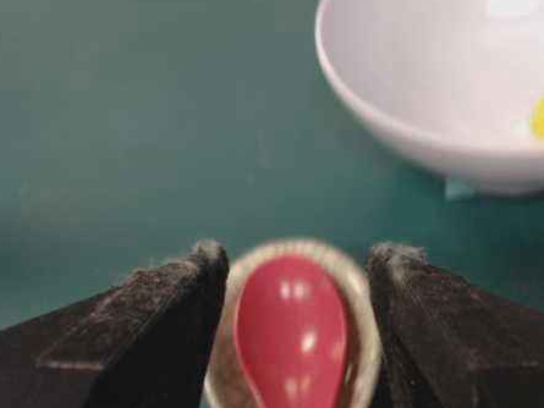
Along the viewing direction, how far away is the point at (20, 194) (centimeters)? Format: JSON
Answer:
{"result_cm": 38.4}
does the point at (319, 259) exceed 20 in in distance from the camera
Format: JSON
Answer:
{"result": false}
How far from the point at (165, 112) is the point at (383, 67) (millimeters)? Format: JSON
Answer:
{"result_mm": 119}
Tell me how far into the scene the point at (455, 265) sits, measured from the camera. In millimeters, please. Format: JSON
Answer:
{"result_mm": 302}
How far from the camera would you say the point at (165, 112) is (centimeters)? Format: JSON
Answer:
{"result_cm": 40.5}
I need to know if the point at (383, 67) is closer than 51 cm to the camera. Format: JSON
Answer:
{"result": true}
